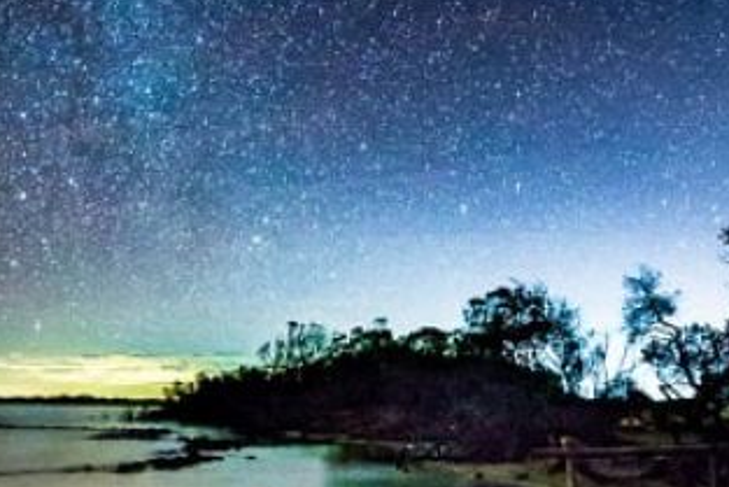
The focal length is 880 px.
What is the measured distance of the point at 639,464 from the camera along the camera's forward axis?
51472 mm

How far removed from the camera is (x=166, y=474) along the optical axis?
236ft

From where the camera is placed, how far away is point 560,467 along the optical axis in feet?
171

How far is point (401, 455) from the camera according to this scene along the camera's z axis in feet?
238

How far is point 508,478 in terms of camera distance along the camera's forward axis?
55956 millimetres

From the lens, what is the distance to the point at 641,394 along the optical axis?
61.8 metres

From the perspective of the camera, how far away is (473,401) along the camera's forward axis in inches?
3108

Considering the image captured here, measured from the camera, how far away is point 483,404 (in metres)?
77.2
